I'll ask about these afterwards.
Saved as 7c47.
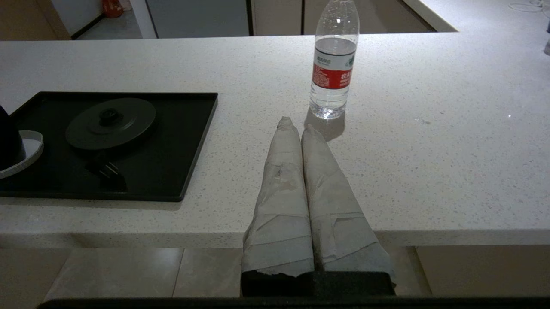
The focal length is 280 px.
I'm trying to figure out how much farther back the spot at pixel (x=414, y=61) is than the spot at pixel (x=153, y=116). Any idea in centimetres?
~15.3 cm
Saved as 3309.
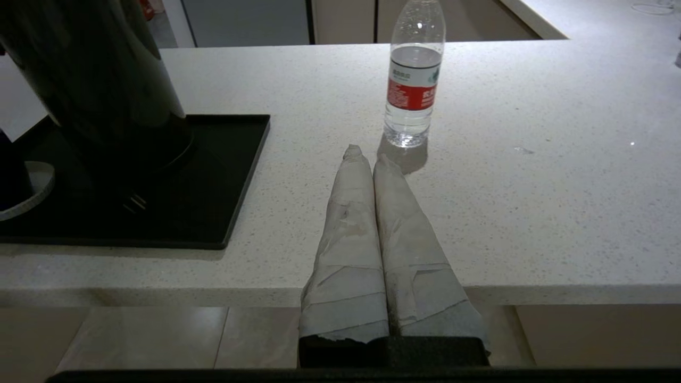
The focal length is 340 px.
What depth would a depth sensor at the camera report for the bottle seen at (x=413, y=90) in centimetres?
~41.1 cm
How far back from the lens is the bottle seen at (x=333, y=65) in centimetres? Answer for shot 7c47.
~40.4 cm
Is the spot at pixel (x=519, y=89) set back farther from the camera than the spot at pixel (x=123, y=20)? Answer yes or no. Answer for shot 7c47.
no
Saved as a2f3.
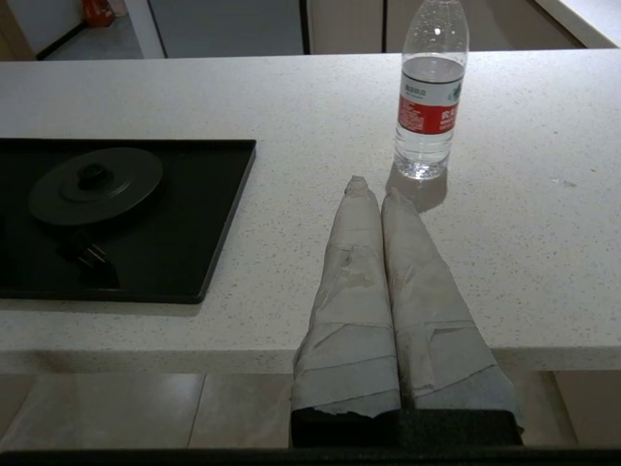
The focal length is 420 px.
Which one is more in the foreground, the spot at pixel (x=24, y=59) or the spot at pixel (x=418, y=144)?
the spot at pixel (x=418, y=144)
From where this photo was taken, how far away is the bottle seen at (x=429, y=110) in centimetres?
~40.4 cm
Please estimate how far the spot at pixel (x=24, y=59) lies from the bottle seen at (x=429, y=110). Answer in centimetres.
~272.5 cm
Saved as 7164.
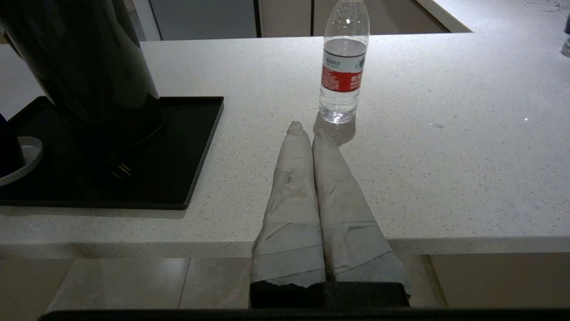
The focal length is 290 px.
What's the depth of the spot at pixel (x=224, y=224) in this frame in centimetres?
~33.5 cm
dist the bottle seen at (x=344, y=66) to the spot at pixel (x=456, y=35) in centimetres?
~49.4 cm
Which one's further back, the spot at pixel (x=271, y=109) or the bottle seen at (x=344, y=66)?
the spot at pixel (x=271, y=109)
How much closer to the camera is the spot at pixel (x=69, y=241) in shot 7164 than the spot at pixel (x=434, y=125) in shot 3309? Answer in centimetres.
17.5 cm
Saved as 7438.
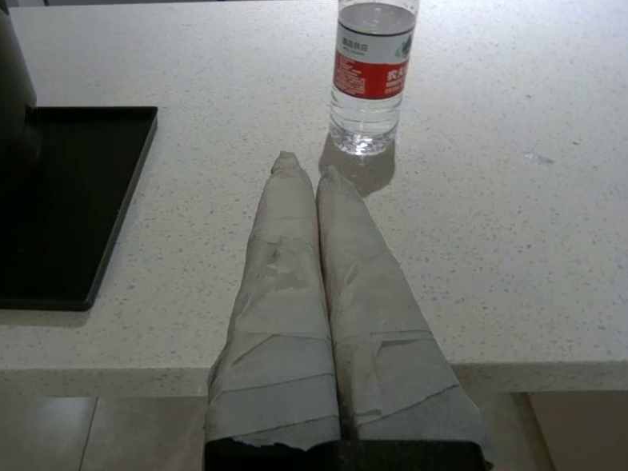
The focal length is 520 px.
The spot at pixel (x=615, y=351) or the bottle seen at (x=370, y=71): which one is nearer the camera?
the spot at pixel (x=615, y=351)
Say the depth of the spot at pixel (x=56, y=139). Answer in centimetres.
~46.5 cm
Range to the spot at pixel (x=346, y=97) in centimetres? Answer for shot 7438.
~43.7 cm
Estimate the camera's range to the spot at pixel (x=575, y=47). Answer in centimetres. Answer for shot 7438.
~62.4 cm
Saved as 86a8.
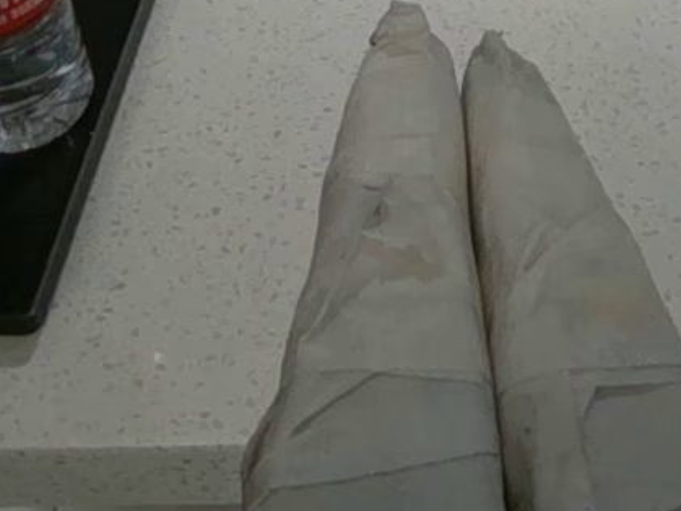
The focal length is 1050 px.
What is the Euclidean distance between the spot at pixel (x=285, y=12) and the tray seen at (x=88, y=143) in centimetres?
~11.9 cm
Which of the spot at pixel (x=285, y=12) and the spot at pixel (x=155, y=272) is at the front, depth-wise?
the spot at pixel (x=155, y=272)
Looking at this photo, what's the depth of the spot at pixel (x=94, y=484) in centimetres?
~34.6 cm
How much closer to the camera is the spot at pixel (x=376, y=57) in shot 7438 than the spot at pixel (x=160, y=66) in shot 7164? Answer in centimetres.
21.8 cm
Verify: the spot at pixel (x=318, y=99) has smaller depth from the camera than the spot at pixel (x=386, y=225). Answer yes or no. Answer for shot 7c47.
no
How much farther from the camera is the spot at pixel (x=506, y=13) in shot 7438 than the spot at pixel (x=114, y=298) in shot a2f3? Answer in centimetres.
32.2 cm
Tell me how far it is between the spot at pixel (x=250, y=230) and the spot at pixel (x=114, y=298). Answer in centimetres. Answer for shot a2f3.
~13.4 cm
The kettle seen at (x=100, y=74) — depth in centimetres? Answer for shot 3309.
~33.0 cm
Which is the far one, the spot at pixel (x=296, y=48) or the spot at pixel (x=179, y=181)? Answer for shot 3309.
the spot at pixel (x=296, y=48)
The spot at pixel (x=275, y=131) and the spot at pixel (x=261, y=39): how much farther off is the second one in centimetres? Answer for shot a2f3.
~114.4 cm
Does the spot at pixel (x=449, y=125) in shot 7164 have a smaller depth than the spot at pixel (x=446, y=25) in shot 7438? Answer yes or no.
yes
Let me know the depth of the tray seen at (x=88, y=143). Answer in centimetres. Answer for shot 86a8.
~40.6 cm
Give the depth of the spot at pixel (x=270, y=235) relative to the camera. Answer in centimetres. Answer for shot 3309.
~36.2 cm
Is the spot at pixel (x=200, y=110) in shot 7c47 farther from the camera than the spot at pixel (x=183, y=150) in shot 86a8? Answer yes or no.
yes
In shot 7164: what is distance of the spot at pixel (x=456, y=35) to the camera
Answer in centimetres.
~70.9 cm
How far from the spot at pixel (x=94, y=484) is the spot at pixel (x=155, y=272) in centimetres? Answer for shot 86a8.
~7.5 cm
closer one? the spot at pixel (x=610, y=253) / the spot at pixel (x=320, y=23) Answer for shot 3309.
the spot at pixel (x=610, y=253)
